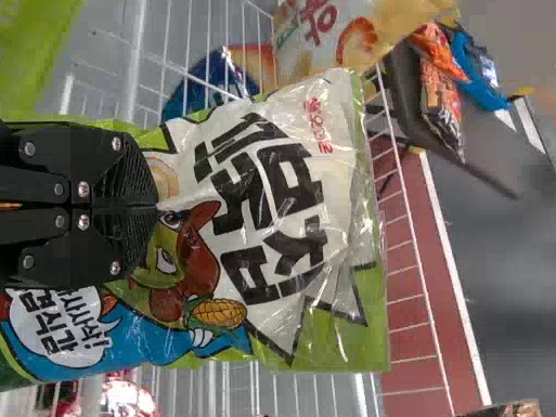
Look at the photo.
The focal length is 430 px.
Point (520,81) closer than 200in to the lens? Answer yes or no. yes
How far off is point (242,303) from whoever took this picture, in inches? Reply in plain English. Roughly 7.0in from the viewpoint.
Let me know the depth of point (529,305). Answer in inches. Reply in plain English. Point (529,305) sits about 121.0in away.
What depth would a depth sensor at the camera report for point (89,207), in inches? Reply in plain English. 5.6in from the camera.
